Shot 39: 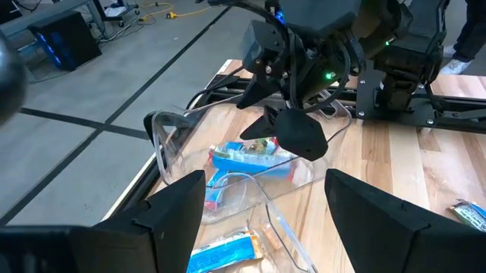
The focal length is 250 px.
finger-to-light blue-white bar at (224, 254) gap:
217 mm
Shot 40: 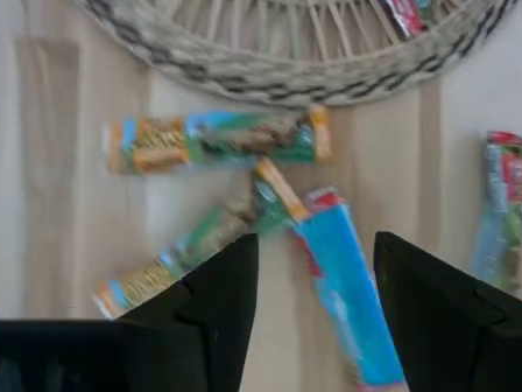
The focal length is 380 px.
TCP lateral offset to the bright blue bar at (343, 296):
26 mm right
